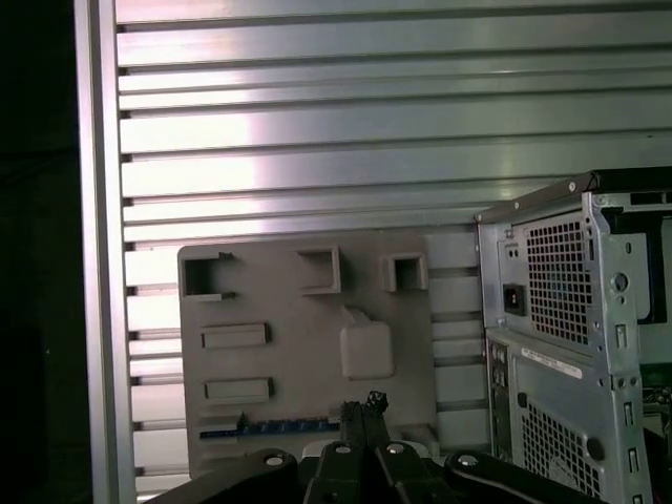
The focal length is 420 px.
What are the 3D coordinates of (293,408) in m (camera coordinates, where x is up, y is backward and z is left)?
(-0.131, -0.360, 0.036)

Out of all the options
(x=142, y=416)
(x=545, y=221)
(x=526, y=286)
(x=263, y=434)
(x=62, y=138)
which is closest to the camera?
(x=545, y=221)

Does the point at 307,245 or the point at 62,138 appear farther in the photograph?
the point at 62,138

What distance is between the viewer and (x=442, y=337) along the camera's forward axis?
373 mm

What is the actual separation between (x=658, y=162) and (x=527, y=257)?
0.640 feet

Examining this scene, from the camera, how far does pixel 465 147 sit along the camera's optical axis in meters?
0.38

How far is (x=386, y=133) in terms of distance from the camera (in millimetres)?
377

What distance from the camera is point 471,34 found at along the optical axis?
381 mm

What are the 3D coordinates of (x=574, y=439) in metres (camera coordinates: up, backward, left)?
(-0.104, -0.234, -0.137)

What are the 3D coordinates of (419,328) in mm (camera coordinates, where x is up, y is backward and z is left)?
(-62, -367, -75)

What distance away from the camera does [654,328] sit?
216 mm

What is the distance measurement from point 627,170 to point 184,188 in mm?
328

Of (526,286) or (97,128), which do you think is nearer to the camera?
(526,286)

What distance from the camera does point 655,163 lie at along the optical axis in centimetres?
38.2

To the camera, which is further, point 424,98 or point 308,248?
point 424,98

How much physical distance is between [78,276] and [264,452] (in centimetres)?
125.4

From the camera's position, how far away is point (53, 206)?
3.787ft

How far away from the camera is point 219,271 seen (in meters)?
0.36

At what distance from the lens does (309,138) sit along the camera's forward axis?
0.38 m

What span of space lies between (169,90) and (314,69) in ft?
0.44

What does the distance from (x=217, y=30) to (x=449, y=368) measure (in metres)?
0.37

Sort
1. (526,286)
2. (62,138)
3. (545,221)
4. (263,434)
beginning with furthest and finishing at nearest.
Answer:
1. (62,138)
2. (263,434)
3. (526,286)
4. (545,221)
